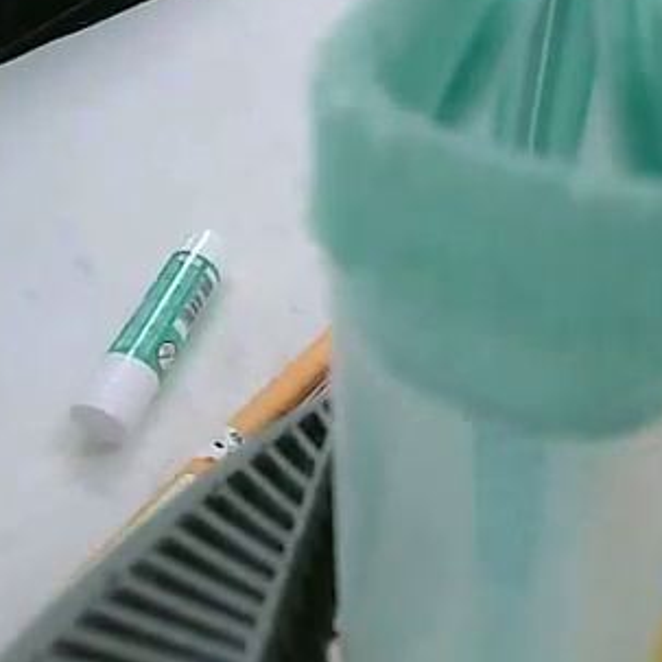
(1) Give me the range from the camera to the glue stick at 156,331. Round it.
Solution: ~32 cm
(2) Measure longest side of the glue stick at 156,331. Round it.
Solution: ~9 cm
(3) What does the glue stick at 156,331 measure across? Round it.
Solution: ~2 cm
